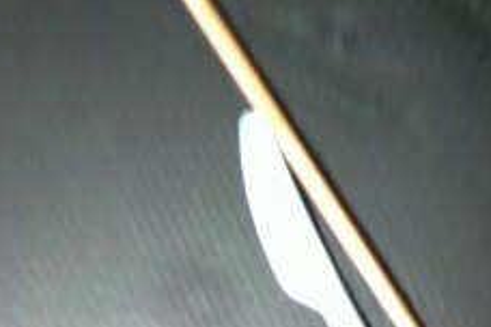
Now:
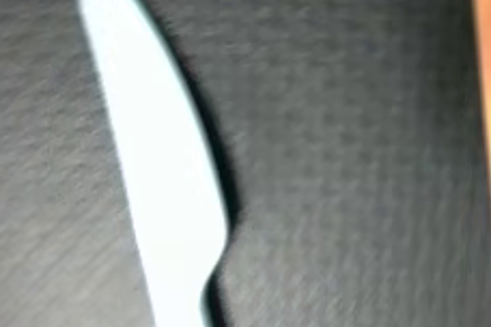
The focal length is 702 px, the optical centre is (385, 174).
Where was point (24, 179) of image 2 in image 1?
out of view
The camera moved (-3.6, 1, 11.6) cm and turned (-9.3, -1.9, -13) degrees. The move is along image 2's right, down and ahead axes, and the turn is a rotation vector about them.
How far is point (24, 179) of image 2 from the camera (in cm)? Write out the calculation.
Same point in image 1: out of view, so can't triangulate
Depth ≈ 18.5 cm
